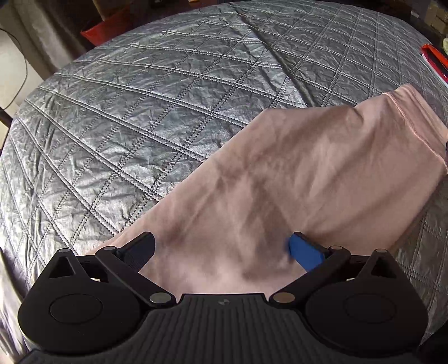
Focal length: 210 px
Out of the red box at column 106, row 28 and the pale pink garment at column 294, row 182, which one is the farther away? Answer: The red box.
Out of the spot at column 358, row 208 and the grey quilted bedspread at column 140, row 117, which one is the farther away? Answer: The grey quilted bedspread at column 140, row 117.
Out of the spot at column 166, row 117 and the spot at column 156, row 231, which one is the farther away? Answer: The spot at column 166, row 117.
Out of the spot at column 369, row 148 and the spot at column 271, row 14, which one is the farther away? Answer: The spot at column 271, row 14.
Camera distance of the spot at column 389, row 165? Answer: About 15.1 cm.
